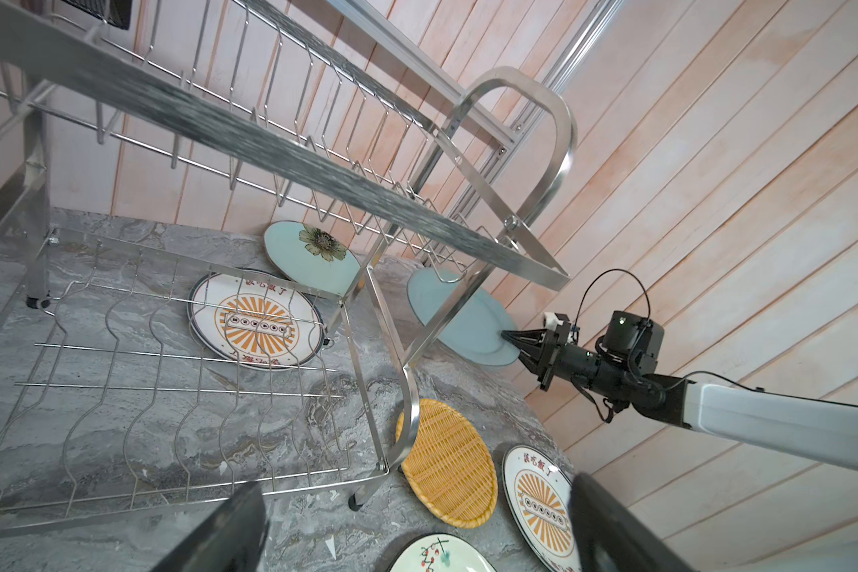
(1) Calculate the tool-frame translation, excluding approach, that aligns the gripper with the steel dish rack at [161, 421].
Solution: left: 24.8 cm and down: 15.8 cm
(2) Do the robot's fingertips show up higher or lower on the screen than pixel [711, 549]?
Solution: higher
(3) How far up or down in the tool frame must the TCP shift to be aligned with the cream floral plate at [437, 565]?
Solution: down: 33.2 cm
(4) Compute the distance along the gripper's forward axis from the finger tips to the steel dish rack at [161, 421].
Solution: roughly 18.8 cm
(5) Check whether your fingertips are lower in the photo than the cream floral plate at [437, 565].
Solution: no
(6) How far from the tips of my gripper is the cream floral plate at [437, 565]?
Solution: roughly 36.7 cm
